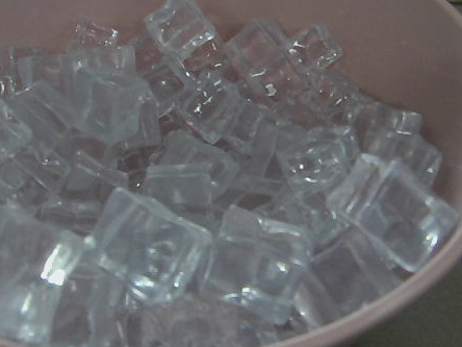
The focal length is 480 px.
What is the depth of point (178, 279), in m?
0.12
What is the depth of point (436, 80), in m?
0.18
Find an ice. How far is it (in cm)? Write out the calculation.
Pixel: (127, 232)
Edge pixels: (99, 220), (191, 275)
Apparent span = √((191 - 99)² + (275 - 220)²) = 107 px
Physical span ≈ 2.7 cm
Depth = focal length × physical span / apparent span = 480 × 2.7 / 107 = 12.1 cm
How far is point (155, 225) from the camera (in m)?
0.12
